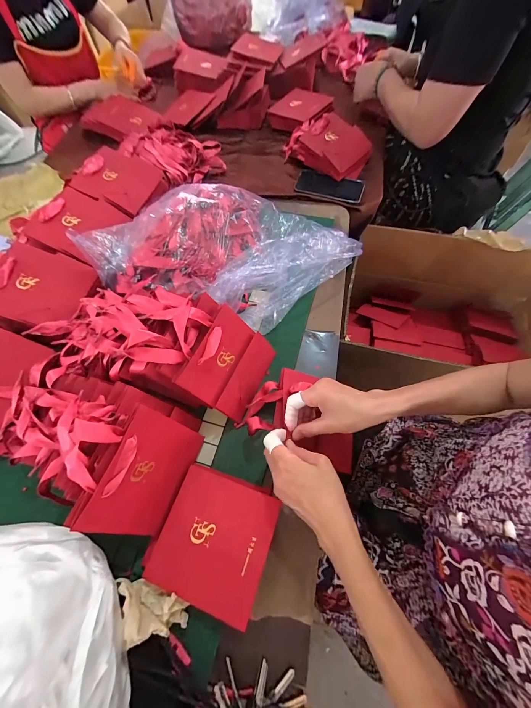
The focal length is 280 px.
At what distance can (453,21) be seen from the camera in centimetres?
55.9

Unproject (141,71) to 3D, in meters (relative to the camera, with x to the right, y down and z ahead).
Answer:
(-0.389, -0.886, 0.869)

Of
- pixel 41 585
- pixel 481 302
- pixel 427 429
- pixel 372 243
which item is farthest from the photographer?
pixel 481 302

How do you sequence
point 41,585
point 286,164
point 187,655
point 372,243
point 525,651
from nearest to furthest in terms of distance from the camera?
1. point 525,651
2. point 41,585
3. point 187,655
4. point 286,164
5. point 372,243

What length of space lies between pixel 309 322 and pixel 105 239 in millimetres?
385

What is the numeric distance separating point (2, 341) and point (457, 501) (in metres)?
0.668

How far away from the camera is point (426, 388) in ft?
1.252

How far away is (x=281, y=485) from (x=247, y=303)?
33.8cm

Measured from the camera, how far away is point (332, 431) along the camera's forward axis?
37.0cm

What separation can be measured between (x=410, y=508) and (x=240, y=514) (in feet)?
0.803

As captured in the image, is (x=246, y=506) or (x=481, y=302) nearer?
(x=246, y=506)

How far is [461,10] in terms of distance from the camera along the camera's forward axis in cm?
52.9

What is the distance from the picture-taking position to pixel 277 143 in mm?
759

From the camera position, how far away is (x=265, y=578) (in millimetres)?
356

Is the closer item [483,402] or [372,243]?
[483,402]

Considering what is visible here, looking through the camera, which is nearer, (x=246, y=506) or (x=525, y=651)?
(x=525, y=651)

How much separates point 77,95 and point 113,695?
1371 mm

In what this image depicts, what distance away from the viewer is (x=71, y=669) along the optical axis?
235 millimetres

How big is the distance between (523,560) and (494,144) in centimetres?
87.3

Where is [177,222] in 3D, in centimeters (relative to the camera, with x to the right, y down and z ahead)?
(-15.4, -23.1, 48.8)

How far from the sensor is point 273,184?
69.5 cm

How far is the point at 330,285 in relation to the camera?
21.79 inches

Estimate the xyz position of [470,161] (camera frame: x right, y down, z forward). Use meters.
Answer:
(0.518, -0.487, 0.700)
